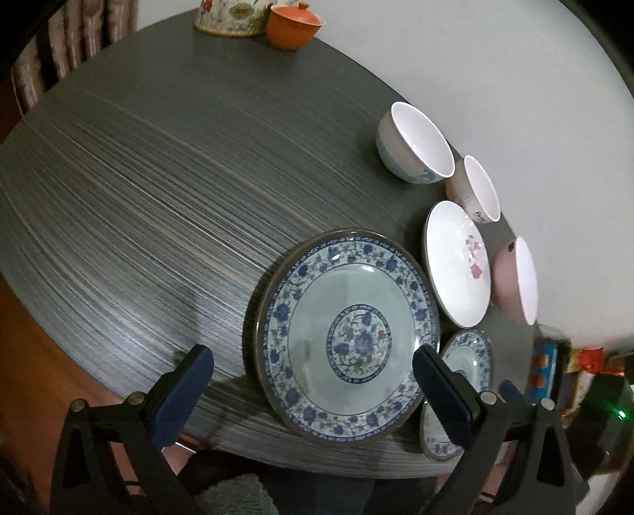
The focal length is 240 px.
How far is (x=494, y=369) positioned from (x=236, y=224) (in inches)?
18.26

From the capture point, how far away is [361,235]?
0.697 feet

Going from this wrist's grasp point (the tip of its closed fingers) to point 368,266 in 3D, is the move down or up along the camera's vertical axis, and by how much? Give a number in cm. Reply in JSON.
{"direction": "up", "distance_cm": 4.0}

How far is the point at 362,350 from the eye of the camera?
206mm

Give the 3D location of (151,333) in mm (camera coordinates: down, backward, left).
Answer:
(43, -139, 115)

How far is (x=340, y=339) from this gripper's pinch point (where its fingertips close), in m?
0.07

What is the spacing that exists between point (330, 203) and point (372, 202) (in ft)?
0.18

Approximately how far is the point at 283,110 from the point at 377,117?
158mm

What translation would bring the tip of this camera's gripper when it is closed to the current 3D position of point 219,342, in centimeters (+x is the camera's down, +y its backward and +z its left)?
(1.6, -3.0, 6.9)

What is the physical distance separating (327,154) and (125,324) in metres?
0.25

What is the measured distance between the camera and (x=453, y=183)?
0.30 metres

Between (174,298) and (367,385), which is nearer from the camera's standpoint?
(174,298)

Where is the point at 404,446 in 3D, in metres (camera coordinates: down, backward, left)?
(0.202, -0.215, -0.102)

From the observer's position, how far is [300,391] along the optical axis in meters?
0.17

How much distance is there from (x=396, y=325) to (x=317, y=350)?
0.09m

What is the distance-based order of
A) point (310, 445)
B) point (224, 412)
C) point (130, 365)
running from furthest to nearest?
1. point (310, 445)
2. point (224, 412)
3. point (130, 365)

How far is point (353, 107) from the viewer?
286 millimetres

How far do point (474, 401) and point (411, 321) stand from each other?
18.1 centimetres

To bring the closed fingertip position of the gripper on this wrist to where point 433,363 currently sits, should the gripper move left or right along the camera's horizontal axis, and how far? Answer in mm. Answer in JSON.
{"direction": "right", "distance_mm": 49}

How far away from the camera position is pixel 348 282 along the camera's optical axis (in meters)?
0.21

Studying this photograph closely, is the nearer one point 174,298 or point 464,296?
point 174,298

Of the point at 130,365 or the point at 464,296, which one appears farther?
the point at 464,296

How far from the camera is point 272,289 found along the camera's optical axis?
0.543ft

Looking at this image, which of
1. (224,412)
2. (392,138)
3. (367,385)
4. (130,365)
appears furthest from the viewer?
(392,138)

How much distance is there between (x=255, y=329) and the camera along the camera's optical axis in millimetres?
154

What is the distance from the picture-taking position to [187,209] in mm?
168

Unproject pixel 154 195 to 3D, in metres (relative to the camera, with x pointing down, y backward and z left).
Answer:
(-0.062, -0.157, 0.130)
